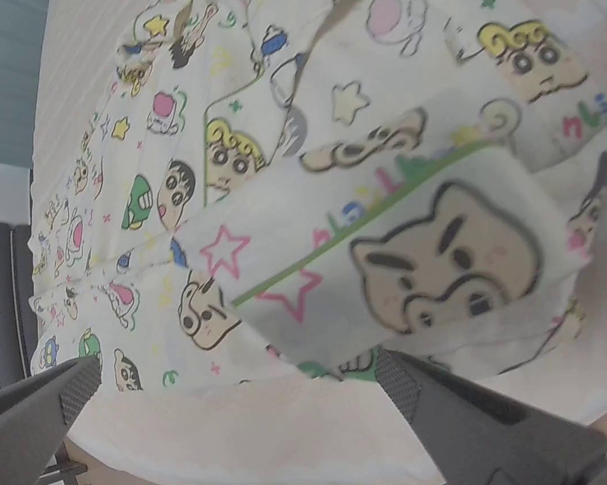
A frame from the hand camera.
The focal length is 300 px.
camera to point (40, 274) distance pls
In metres, please.
~0.348 metres
Find the depth of point (281, 410). In metres, please.
~0.153 metres
Between point (289, 115) and point (109, 395), what's closest to the camera?
point (289, 115)
In the actual world, point (289, 115) is how far from point (31, 36) (metres)?
~1.764 metres
distance camera point (231, 349)
In metres, please.
~0.163 metres
